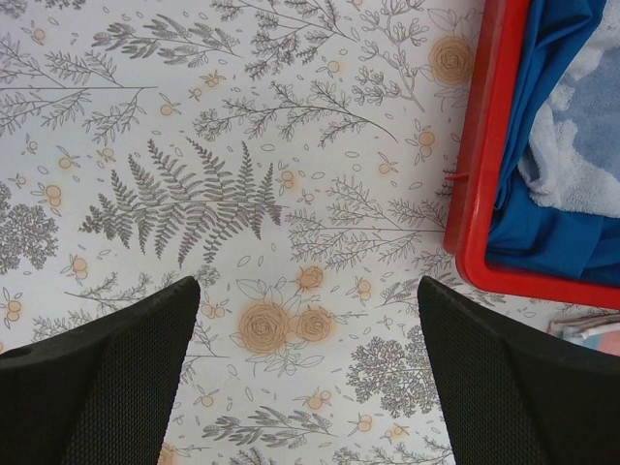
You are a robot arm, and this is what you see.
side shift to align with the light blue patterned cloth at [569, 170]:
Right: 0.190 meters.
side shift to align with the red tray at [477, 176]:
Right: 0.104 meters.
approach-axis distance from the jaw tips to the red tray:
0.099 meters.
